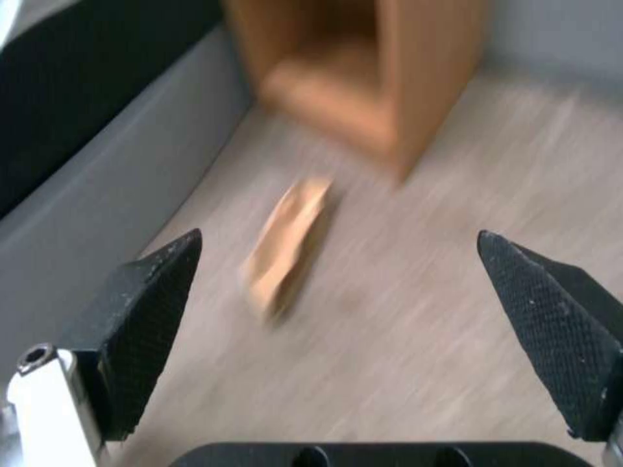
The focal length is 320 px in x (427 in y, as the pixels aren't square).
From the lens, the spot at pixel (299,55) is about 78.4cm away.
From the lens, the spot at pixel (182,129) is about 69.3cm away.
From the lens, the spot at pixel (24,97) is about 49.0cm away.
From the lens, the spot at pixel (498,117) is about 62.9cm away.
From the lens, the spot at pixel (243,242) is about 62.8cm away.
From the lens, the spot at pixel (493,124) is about 62.5cm away.
